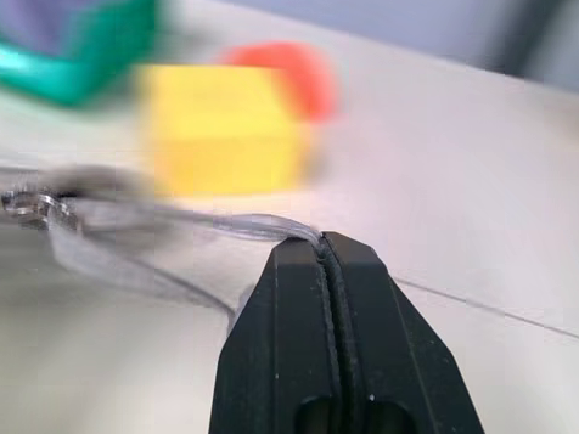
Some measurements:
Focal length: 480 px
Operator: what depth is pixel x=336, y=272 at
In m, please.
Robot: roughly 0.078 m
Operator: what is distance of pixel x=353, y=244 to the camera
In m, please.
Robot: roughly 0.089 m
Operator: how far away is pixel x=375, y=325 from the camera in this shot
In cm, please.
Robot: roughly 6.8 cm
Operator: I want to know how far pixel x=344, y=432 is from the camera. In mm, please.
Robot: roughly 62 mm
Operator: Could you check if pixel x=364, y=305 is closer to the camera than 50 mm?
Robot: no
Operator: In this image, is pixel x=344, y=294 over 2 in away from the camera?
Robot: yes
